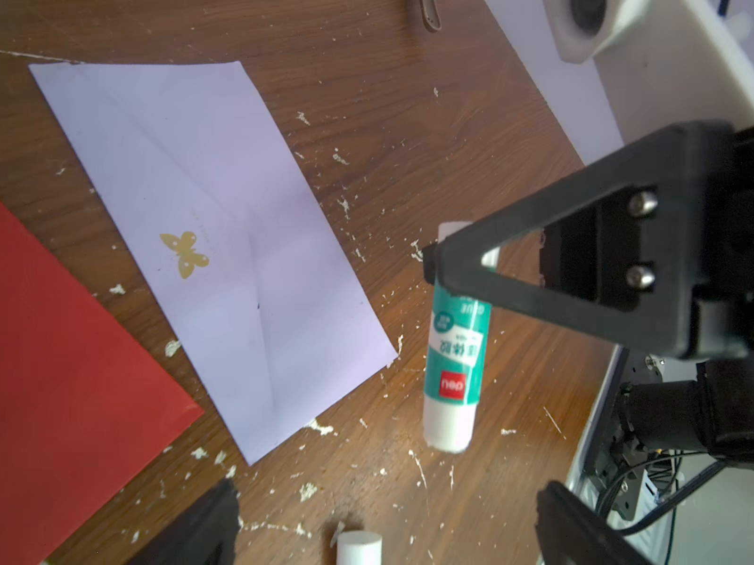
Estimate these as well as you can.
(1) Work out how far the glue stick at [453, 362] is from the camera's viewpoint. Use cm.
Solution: around 12.3 centimeters
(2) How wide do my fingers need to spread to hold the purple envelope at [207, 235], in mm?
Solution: around 110 millimeters
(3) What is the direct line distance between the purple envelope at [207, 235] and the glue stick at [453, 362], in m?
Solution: around 0.151 meters
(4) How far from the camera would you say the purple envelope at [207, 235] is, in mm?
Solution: around 181 millimeters
